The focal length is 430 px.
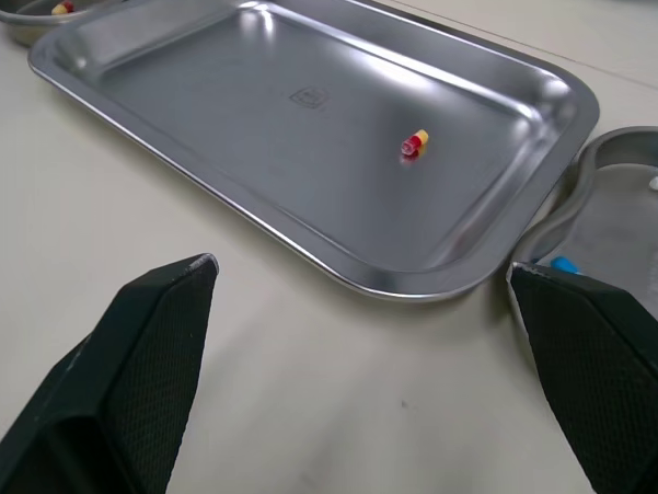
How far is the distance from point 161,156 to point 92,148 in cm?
5.9

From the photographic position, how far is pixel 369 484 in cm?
13.8

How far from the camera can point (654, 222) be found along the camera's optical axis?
8.22 inches

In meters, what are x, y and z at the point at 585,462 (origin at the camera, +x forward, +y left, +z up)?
(0.074, -0.045, -0.038)

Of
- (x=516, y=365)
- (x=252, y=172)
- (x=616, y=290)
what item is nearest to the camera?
(x=616, y=290)

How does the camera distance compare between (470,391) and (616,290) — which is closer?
(616,290)

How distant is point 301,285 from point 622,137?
0.19 meters

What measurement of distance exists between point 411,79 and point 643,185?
153 mm

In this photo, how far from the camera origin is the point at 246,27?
326mm

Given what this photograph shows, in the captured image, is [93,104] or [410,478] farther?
[93,104]

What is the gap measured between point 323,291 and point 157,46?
0.24m

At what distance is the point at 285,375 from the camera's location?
160 millimetres

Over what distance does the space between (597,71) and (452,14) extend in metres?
0.12

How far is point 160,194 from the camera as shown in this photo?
0.21 metres

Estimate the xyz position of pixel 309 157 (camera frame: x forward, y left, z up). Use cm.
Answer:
(23.7, 1.1, 5.0)

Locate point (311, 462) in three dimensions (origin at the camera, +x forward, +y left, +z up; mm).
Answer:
(142, 6, -72)

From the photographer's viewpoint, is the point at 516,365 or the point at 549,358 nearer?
the point at 549,358

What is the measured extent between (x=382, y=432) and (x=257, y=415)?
0.04 metres

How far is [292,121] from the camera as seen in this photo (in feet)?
0.84

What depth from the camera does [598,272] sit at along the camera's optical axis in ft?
0.62

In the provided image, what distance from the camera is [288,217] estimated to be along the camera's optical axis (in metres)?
0.18

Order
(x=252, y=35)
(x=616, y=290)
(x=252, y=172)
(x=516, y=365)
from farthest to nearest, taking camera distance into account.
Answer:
(x=252, y=35) → (x=252, y=172) → (x=516, y=365) → (x=616, y=290)

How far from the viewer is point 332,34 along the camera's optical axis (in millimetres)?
323
